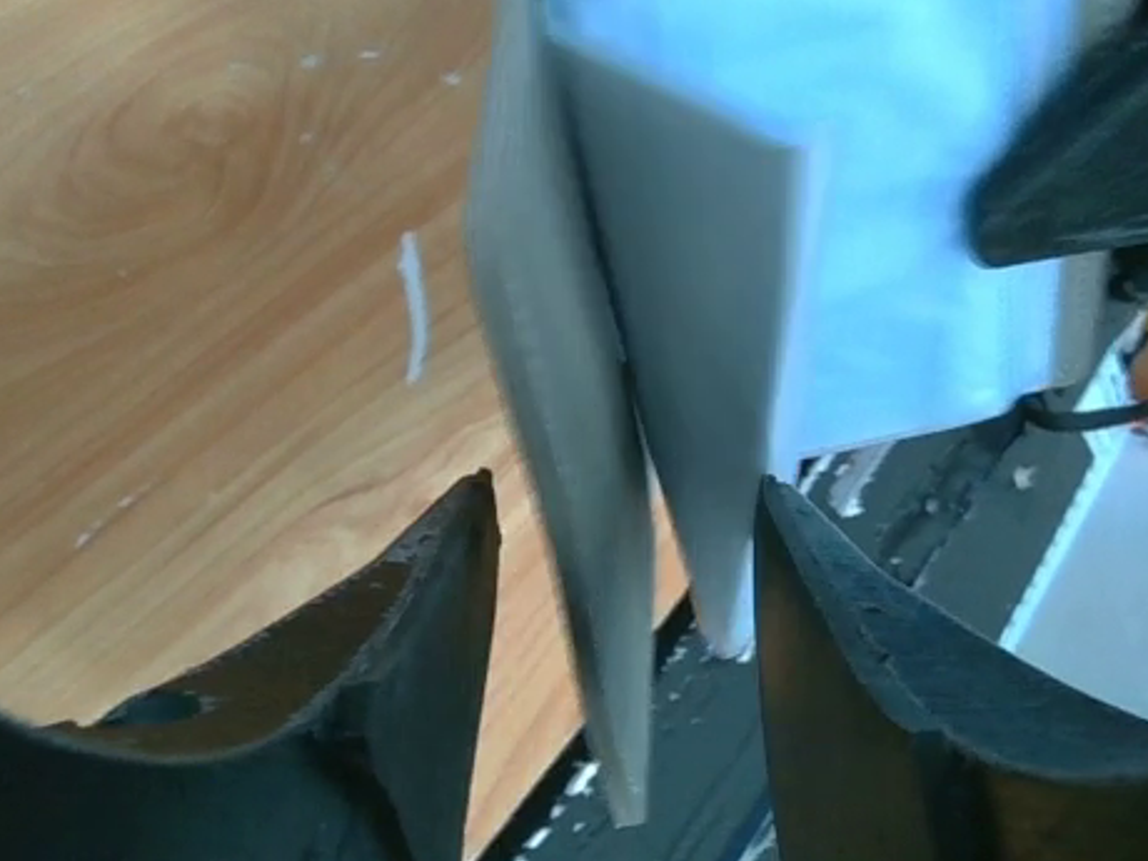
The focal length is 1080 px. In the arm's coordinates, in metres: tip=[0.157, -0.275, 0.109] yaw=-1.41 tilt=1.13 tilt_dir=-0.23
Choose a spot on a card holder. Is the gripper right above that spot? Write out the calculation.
Card holder: at (567, 328)
Spot straight below the gripper: (319, 487)
Error right in the picture ≈ -0.016 m (measured in the arm's xy plane; from this camera angle, the point appears right of the landing spot)
Error up in the picture ≈ 0.022 m
Picture right, in the arm's axes = (cos(yaw), sin(yaw)) = (cos(-1.41), sin(-1.41)) = (0.160, -0.987)
Picture up, in the arm's axes = (-sin(yaw), cos(yaw)) = (0.987, 0.160)
Move = error right × picture right + error up × picture up = -0.016 × (0.160, -0.987) + 0.022 × (0.987, 0.160) = (0.019, 0.019) m
New position = tip + move = (0.157, -0.275) + (0.019, 0.019) = (0.176, -0.256) m
Distance to move = √(0.019² + 0.019²) = 0.027 m
Lined up (within 0.02 m)? 0.027 ≥ 0.02, so no
